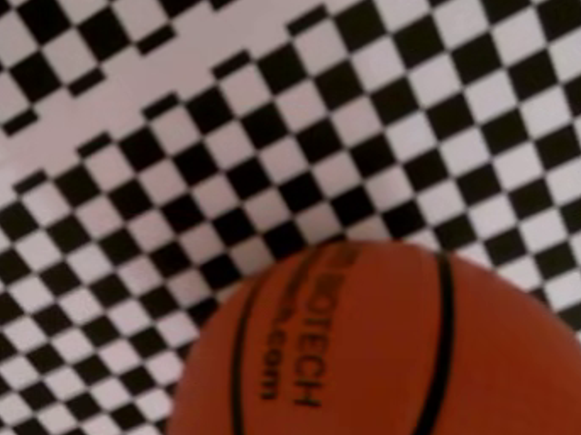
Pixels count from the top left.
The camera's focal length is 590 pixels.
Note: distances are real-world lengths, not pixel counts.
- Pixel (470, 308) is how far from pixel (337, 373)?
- I'd say 16 millimetres.
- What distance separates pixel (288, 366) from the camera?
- 65 millimetres from the camera.
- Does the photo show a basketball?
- Yes.
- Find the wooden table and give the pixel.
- I don't see any wooden table in this image.
